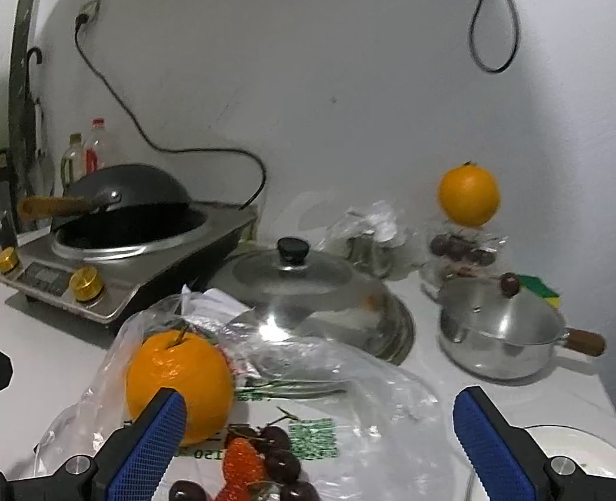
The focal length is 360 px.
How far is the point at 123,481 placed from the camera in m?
0.063

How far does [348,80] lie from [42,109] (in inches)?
39.22

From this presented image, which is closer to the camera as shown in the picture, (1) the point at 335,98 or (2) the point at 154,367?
(2) the point at 154,367

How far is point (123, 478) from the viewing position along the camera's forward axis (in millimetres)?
63

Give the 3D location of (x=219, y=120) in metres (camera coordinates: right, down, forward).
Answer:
(-0.190, -0.282, 0.731)

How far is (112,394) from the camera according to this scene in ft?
0.764

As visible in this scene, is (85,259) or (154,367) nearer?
(154,367)

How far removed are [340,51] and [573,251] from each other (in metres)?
0.588

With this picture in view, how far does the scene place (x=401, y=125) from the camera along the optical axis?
622mm

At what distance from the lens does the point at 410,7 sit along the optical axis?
54.5 centimetres

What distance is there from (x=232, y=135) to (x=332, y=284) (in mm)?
454

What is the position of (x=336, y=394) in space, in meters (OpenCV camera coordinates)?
(0.028, 0.140, 0.335)

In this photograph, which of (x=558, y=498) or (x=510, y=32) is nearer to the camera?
(x=558, y=498)

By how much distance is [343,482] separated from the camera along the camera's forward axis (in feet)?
0.783

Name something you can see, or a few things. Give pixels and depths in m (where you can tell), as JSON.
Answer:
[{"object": "big orange", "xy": [179, 377], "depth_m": 0.243}, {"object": "black wok", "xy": [119, 203], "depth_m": 0.542}, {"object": "clear plastic bag", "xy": [325, 498]}, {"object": "steel lid", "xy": [308, 280], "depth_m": 0.436}]

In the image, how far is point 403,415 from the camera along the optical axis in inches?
9.51

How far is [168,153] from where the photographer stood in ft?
2.593

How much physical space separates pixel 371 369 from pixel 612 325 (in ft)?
2.217
